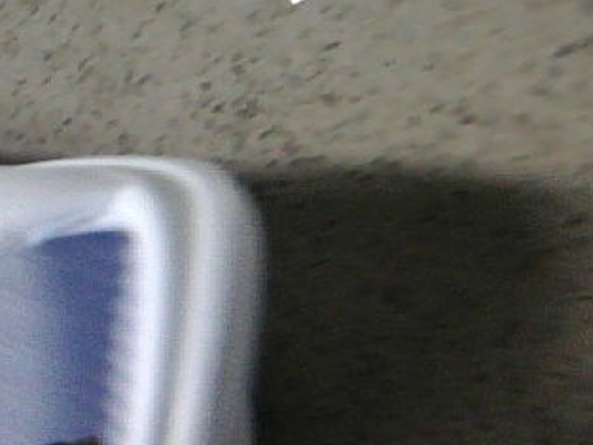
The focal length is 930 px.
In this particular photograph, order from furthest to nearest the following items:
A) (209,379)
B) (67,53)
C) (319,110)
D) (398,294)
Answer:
(67,53) → (319,110) → (398,294) → (209,379)

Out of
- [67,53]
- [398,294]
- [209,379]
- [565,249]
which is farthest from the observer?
[67,53]

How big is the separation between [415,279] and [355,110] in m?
0.04

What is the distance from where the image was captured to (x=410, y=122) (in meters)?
0.20

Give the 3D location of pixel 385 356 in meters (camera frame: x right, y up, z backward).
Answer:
(0.019, -0.028, -0.193)

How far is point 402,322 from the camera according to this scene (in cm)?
19.2

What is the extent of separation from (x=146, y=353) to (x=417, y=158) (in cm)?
9.3

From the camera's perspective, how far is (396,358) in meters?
0.19

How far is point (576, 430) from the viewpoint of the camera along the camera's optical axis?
0.543ft

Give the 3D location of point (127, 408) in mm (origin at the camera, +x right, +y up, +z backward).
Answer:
(-23, -25, -126)

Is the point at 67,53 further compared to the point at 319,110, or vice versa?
the point at 67,53

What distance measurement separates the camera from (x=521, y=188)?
18.3 centimetres

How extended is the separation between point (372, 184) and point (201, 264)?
0.276ft

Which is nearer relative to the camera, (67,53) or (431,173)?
(431,173)

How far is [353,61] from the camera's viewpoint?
217 mm

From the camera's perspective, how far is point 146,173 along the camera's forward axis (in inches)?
5.54

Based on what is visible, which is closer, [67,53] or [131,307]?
[131,307]

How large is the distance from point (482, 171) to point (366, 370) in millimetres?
48

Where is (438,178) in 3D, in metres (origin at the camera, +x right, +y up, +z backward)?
(0.030, 0.009, -0.195)

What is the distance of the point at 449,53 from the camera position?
0.658 feet

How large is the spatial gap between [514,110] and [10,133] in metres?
0.17

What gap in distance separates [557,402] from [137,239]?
85 millimetres

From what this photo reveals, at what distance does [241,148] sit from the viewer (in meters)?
0.23
